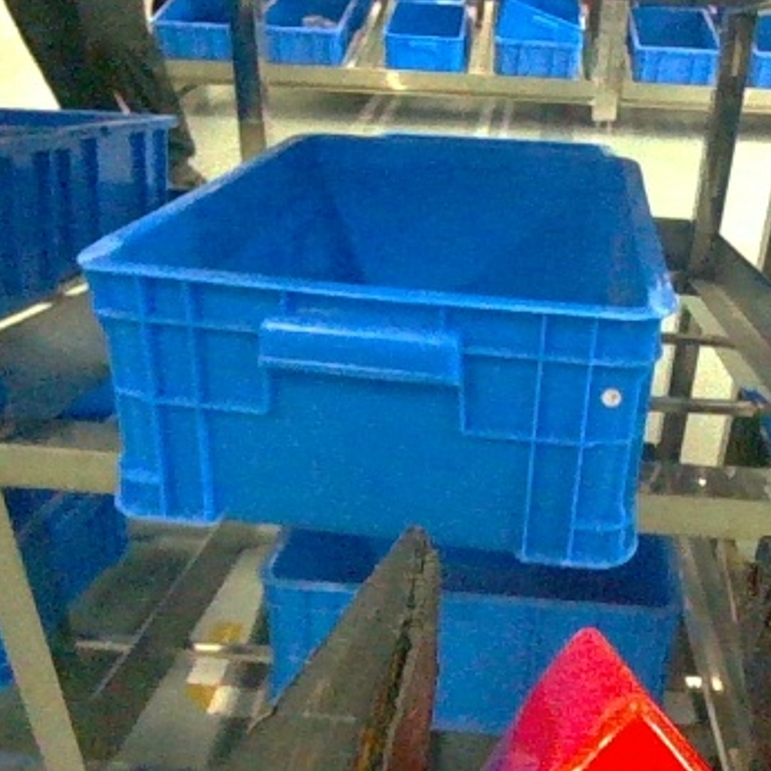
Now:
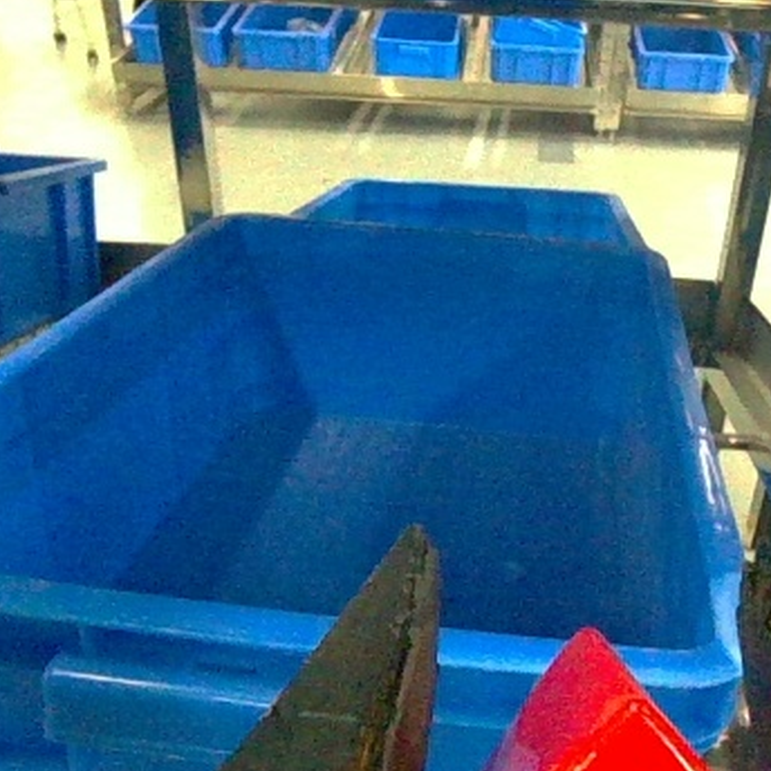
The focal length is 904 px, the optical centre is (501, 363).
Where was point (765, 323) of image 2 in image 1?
[731, 249]
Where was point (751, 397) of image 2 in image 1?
[718, 309]
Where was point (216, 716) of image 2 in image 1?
[360, 344]
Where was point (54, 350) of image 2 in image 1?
[212, 195]
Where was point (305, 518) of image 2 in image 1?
hidden
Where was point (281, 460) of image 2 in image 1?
hidden
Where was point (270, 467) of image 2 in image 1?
hidden
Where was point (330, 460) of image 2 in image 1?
hidden
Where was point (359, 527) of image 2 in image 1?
hidden
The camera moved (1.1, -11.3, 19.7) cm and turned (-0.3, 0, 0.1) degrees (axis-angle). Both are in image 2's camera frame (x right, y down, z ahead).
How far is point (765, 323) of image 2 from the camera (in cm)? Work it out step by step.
Match in image 1: (731, 249)
Lens distortion: small
Corrected for the turn = (731, 249) rotated by (0.3, 0, -0.1) degrees = (731, 244)
Disparity in y = 244 - 323 = -79 px
Pixels from centre = 244 - 363 = -119 px
Depth = (focal length × move down - pixels from centre × move ahead) / disparity = (904 × (-11.3) - (-119) × 19.7) / (-79) = (-10215.2 - (-2344.3)) / (-79) = -7870.9 / (-79) = 99.6 cm
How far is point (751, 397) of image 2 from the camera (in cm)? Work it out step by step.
Match in image 1: (718, 309)
Lens distortion: small
Corrected for the turn = (718, 309) rotated by (0.3, 0, -0.1) degrees = (718, 304)
Disparity in y = 304 - 397 = -93 px
Pixels from centre = 304 - 363 = -59 px
Depth = (focal length × move down - pixels from centre × move ahead) / disparity = (904 × (-11.3) - (-59) × 19.7) / (-93) = (-10215.2 - (-1162.3)) / (-93) = -9052.9 / (-93) = 97.3 cm
